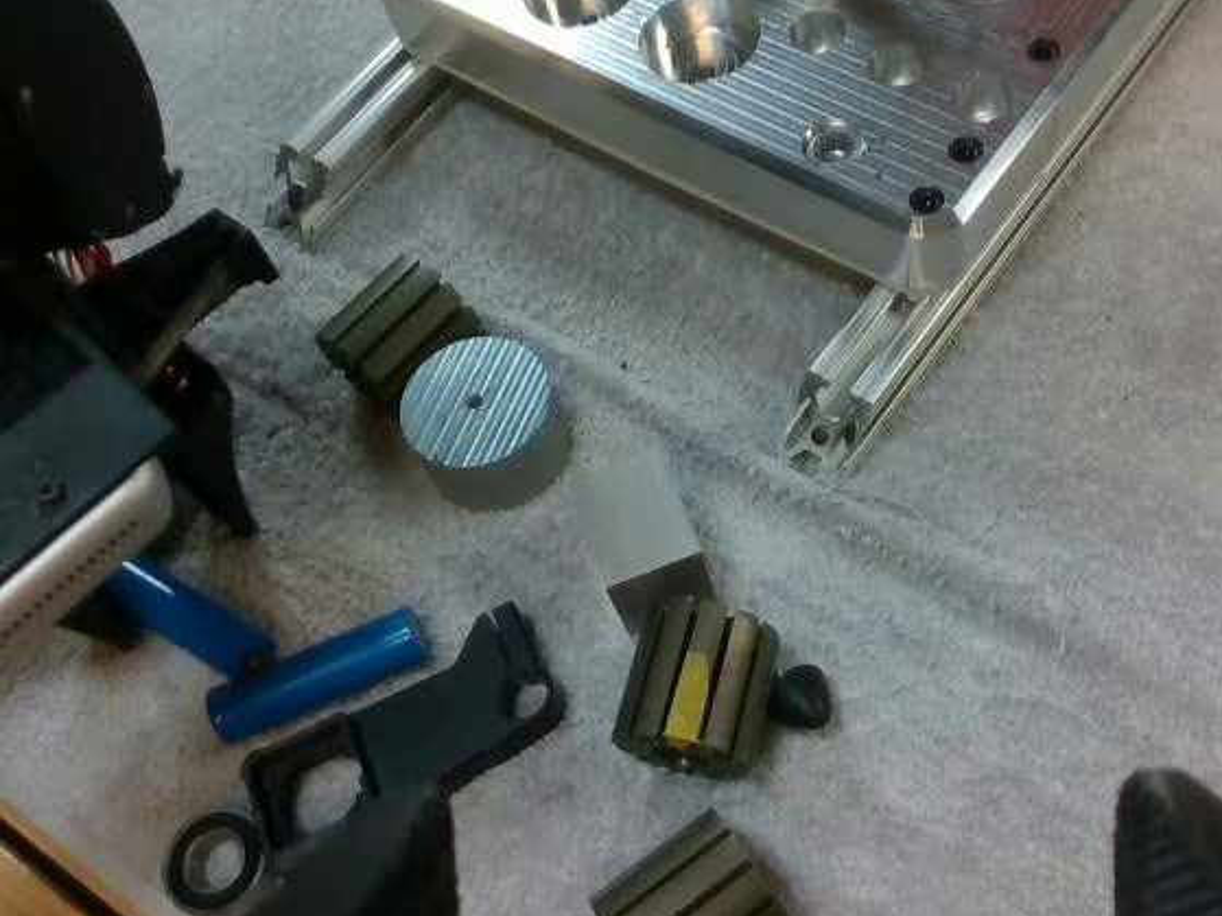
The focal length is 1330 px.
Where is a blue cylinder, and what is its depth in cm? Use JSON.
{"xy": [385, 646], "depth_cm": 40.5}
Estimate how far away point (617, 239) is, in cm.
47.8
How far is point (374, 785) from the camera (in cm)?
38.7
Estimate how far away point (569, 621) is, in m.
0.415
